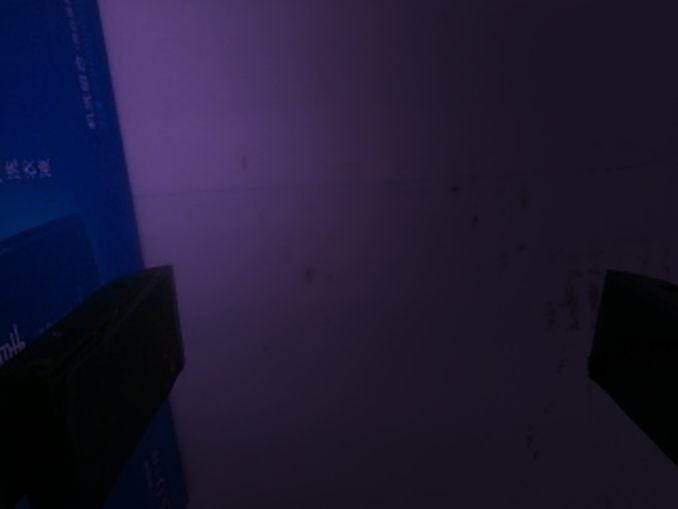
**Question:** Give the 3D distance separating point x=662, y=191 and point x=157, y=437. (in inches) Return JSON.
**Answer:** {"result_in": 10.2}

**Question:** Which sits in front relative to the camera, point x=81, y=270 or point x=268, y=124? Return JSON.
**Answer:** {"result": "point x=81, y=270"}

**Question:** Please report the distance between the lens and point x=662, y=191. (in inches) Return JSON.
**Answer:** {"result_in": 8.3}

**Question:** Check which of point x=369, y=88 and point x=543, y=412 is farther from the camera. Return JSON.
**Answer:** {"result": "point x=543, y=412"}

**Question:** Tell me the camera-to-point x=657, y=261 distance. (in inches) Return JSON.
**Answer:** {"result_in": 8.6}

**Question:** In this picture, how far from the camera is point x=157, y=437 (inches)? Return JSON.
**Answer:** {"result_in": 8.3}

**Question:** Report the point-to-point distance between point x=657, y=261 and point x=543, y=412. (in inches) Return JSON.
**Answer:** {"result_in": 3.6}

